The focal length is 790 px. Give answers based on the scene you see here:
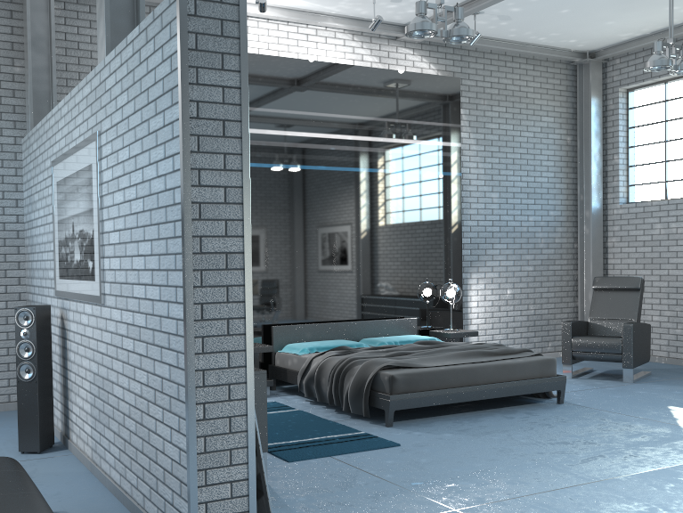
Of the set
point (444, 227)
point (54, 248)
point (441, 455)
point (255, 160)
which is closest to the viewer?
point (441, 455)

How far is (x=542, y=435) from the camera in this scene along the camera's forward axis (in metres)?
5.94

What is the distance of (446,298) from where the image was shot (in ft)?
30.0

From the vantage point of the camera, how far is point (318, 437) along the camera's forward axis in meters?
5.84

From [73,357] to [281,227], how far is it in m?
3.39

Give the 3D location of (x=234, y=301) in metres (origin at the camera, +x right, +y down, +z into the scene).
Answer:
(-0.47, 0.20, 3.44)

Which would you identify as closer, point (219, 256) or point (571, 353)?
point (219, 256)

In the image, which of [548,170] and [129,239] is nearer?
[129,239]

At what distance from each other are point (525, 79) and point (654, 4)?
198 centimetres

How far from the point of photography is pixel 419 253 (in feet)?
30.5

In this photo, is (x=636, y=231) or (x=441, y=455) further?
(x=636, y=231)

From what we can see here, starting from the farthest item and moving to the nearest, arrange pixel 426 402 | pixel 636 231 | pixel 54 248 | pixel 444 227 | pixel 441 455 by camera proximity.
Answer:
1. pixel 636 231
2. pixel 444 227
3. pixel 426 402
4. pixel 54 248
5. pixel 441 455

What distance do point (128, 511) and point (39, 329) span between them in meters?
1.87

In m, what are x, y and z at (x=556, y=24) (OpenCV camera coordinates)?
(2.46, -2.66, 9.30)

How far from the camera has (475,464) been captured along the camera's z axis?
5103 millimetres

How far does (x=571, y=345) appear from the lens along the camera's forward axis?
8712 mm

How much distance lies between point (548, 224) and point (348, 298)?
3279mm

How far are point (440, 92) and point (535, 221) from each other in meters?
2.22

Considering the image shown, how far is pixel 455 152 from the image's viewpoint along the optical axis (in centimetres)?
958

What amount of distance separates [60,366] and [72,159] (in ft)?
5.30

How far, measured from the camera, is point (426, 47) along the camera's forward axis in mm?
9555

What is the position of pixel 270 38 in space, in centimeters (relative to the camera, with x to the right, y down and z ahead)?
(-77, -233, 852)

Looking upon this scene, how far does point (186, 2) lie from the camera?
3347 mm
